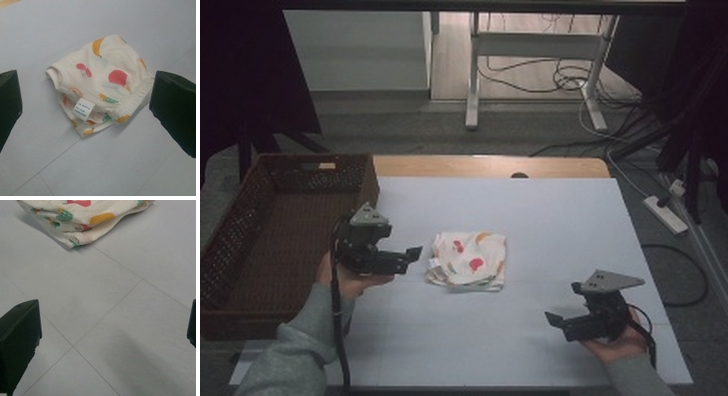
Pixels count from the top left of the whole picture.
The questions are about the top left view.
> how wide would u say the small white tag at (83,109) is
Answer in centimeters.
2.1 cm
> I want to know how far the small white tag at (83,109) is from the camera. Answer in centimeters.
21.6 cm
